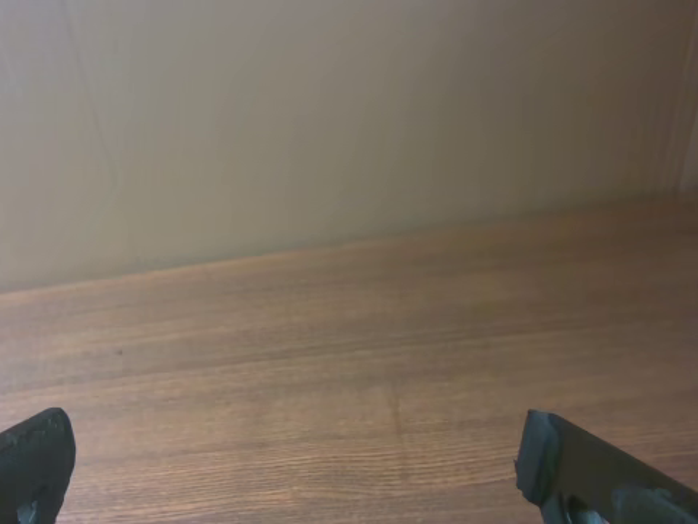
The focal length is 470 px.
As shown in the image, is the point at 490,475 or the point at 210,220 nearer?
the point at 490,475

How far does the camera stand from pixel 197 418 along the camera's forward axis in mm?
360

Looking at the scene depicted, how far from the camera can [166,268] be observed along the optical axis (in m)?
0.622

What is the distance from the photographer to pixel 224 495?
296mm

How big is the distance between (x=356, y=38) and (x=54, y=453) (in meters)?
0.532

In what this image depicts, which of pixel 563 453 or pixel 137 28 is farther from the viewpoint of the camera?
pixel 137 28

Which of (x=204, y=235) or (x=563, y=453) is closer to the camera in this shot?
(x=563, y=453)

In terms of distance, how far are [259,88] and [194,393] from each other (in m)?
0.348

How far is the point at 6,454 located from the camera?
0.223 ft

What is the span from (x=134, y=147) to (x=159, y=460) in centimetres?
38.1

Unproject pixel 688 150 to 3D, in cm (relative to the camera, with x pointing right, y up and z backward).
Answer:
(42.0, 13.9, -62.4)

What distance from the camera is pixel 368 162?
59.0 cm

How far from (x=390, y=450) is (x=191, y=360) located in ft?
0.687

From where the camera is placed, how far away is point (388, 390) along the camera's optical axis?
1.207 ft

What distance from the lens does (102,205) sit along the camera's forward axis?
0.577m

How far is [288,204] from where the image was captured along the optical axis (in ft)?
1.978

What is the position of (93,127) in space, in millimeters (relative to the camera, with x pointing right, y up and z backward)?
(-305, 161, -534)
